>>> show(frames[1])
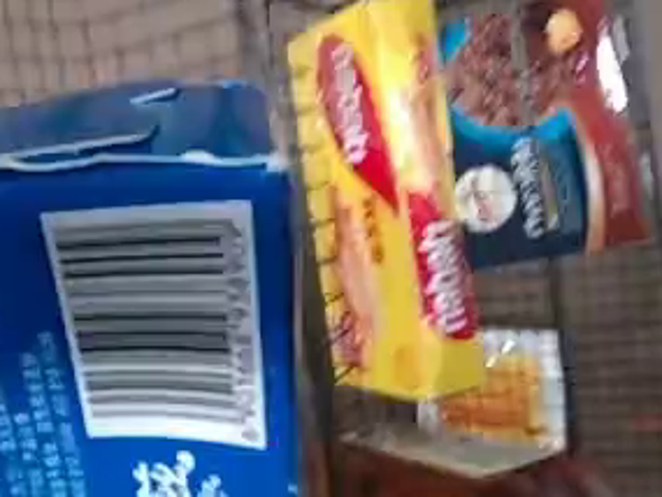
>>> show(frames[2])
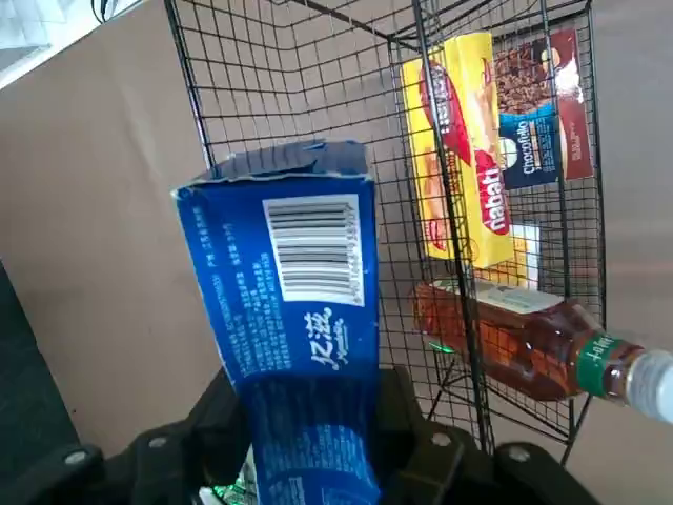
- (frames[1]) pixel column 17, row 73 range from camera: 31.0 inches
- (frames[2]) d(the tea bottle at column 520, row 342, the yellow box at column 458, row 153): 6.6 inches
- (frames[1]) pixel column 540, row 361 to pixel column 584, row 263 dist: 3.0 inches
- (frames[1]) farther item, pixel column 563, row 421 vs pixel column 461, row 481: pixel column 563, row 421
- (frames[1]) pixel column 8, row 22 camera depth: 30.6 inches
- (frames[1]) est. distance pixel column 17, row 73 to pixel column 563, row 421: 21.2 inches
